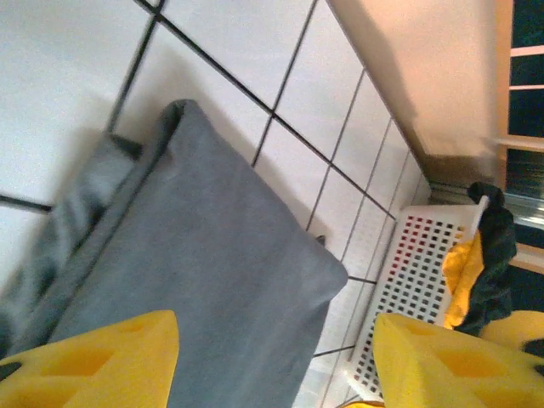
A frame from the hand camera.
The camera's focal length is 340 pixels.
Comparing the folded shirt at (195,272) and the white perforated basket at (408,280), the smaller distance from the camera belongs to the folded shirt.
